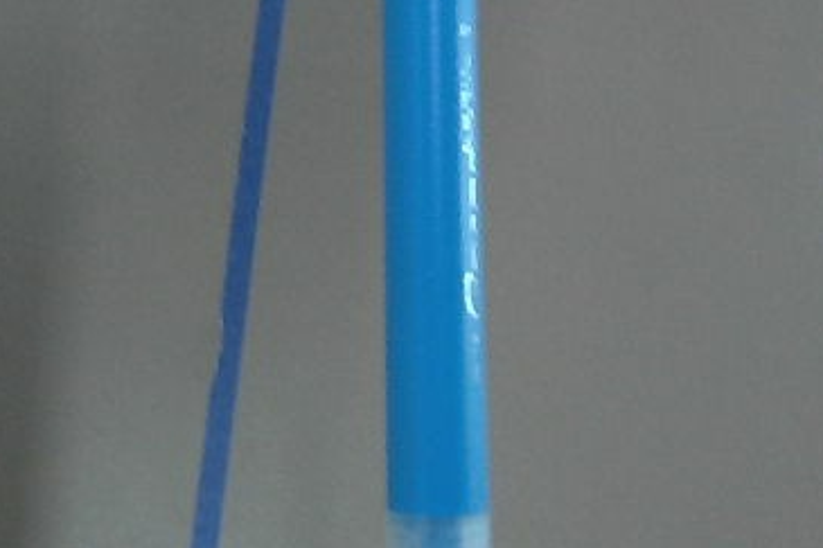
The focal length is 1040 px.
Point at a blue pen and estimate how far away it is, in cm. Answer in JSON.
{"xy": [436, 271], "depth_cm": 15.5}
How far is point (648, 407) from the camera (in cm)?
41.6
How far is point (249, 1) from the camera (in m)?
0.406
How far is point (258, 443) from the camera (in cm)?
39.6
